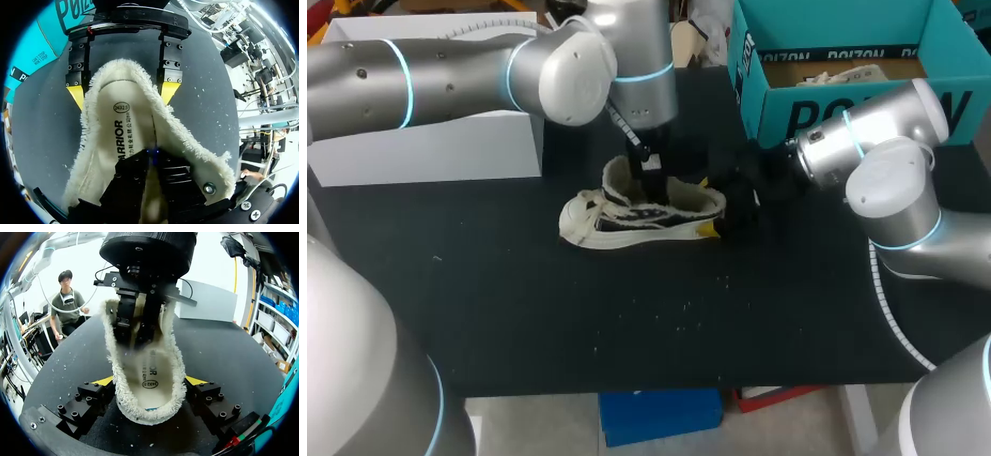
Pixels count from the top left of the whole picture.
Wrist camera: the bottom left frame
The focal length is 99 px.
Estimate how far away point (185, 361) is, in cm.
15.8
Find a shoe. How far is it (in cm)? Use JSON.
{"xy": [149, 386], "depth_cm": 9.7}
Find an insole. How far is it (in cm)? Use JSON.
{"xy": [150, 372], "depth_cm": 11.0}
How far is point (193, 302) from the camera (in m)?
0.111
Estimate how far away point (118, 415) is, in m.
0.085
